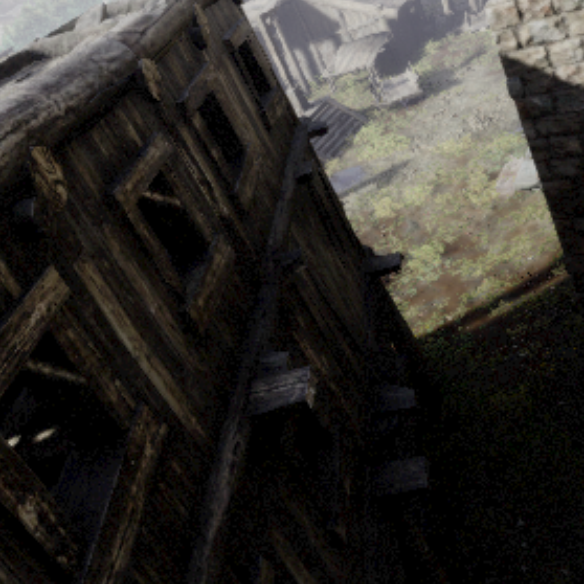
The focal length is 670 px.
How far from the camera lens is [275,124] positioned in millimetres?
9638

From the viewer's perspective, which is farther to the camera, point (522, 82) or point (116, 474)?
point (522, 82)

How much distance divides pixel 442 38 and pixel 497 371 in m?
26.0

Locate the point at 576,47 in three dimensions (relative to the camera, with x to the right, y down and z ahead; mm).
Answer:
(3549, -3071, 8141)

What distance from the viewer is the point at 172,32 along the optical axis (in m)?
6.86

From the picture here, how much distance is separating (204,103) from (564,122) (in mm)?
4840

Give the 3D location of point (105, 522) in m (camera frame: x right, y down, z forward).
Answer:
(-1.02, 1.23, 3.85)

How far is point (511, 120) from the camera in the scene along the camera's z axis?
2386 cm

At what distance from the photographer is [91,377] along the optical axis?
413 cm

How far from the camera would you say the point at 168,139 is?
6226 millimetres

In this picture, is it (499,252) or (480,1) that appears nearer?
(499,252)

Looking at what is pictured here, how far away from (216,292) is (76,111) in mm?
2023

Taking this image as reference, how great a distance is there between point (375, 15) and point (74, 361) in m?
34.3

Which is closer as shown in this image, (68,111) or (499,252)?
(68,111)

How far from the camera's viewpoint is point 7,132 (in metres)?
3.99

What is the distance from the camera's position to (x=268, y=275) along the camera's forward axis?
7278 millimetres

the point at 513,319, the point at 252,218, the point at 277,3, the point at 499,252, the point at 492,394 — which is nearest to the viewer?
the point at 252,218

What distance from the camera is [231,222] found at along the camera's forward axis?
687 cm

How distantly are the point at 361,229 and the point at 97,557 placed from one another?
1893 cm

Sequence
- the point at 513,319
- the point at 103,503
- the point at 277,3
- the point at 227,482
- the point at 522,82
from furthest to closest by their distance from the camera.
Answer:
the point at 277,3 → the point at 513,319 → the point at 522,82 → the point at 227,482 → the point at 103,503

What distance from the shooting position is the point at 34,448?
6.33 m

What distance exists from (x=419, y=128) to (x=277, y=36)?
15.5 m

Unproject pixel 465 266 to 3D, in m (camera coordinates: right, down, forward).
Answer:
(4.70, -0.78, 18.48)
